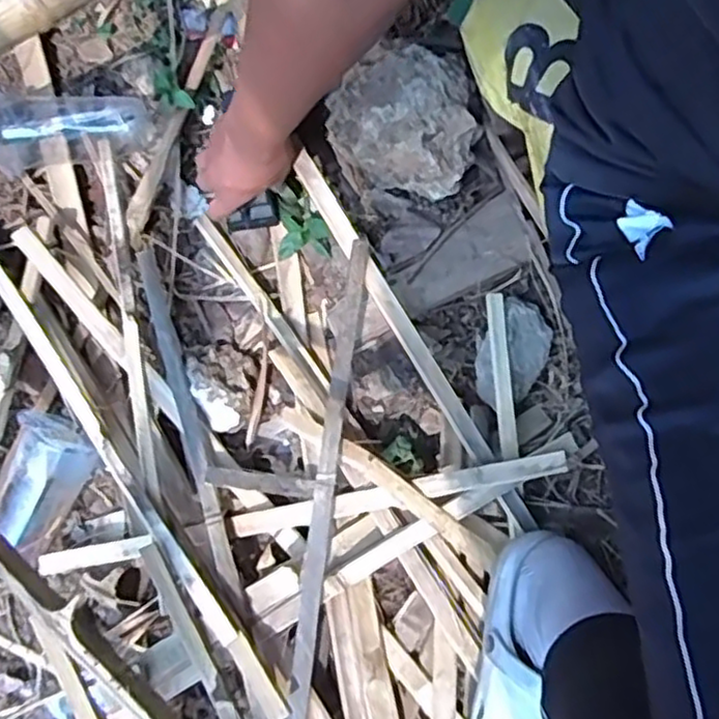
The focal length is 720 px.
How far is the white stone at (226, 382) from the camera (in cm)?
75.1
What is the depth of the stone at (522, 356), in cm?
75.0
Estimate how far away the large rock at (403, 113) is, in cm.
73.1
